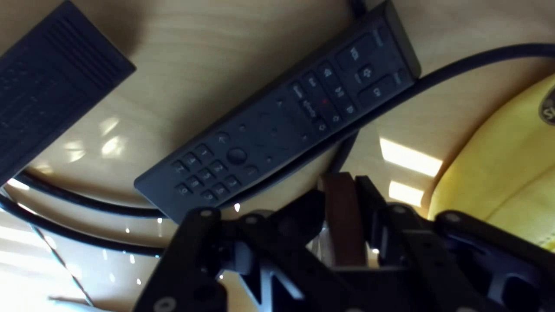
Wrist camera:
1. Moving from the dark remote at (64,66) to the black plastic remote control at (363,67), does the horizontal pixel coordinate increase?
yes
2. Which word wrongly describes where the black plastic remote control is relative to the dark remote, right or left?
left
